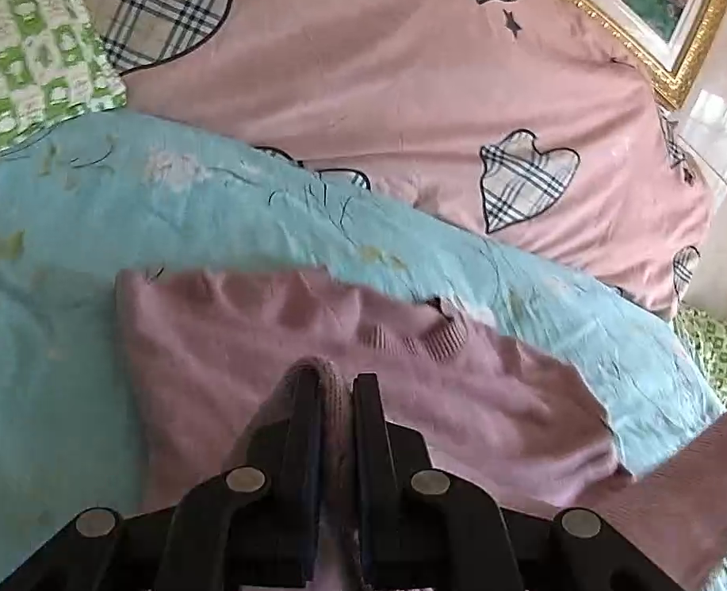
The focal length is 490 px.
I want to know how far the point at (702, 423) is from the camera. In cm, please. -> 66.8 cm
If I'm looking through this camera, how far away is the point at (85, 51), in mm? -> 430 mm
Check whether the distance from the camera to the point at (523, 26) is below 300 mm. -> no
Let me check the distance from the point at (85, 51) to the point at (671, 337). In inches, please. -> 44.5 in
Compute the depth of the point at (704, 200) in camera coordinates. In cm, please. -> 92.2 cm
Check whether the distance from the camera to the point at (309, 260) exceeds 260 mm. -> yes
